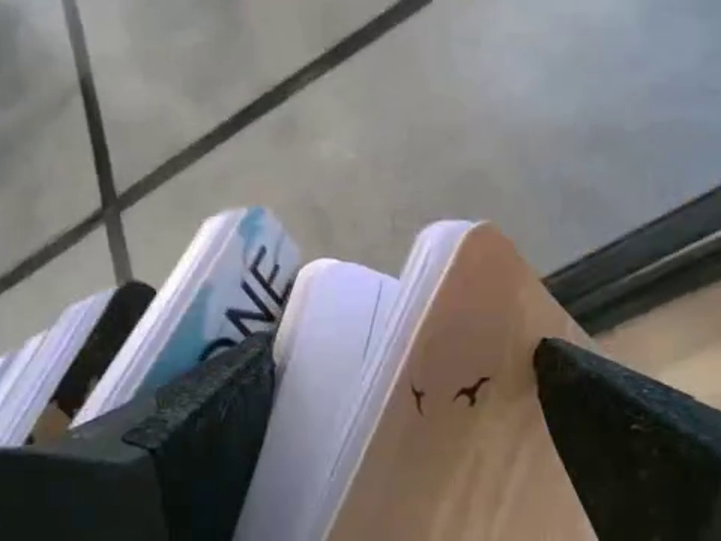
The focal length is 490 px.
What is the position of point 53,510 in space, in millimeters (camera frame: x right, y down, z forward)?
(-26, 21, 41)

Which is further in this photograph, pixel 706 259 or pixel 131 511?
pixel 706 259

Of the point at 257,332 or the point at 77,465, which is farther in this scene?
the point at 257,332

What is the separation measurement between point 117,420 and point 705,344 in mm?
299

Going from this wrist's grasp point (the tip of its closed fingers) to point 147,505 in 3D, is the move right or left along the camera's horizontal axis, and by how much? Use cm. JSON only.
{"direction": "left", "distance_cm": 3.5}

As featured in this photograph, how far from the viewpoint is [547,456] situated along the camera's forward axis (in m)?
0.115

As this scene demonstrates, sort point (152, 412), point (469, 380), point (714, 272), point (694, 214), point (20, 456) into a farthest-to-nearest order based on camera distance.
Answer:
point (714, 272) → point (694, 214) → point (469, 380) → point (152, 412) → point (20, 456)

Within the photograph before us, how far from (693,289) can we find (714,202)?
139mm

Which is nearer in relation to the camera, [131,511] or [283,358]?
[131,511]

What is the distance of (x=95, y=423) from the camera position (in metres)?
0.068

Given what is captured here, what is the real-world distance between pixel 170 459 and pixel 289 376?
0.117ft

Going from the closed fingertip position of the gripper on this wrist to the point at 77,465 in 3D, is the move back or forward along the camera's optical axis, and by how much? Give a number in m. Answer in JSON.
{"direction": "back", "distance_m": 0.065}

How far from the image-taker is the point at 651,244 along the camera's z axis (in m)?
0.162

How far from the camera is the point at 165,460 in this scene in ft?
0.196

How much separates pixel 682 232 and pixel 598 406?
0.111 meters

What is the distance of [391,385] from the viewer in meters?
0.085

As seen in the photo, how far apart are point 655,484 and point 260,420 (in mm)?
62

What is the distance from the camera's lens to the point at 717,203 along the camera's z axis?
15.6 centimetres

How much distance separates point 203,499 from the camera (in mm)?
67

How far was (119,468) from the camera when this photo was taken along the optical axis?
0.051 metres

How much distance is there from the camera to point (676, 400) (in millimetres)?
70

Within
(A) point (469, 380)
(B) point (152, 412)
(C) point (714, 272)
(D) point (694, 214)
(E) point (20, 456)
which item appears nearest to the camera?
(E) point (20, 456)

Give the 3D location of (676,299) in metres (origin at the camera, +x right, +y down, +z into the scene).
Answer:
(0.181, 0.017, 0.274)

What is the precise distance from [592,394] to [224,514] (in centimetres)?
6.2

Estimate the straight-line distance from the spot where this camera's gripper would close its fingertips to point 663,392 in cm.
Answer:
5.1

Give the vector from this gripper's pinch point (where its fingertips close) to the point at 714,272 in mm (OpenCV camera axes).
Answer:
(184, -19, 154)

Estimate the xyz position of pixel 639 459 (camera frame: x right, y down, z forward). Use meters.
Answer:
(0.039, 0.027, 0.068)
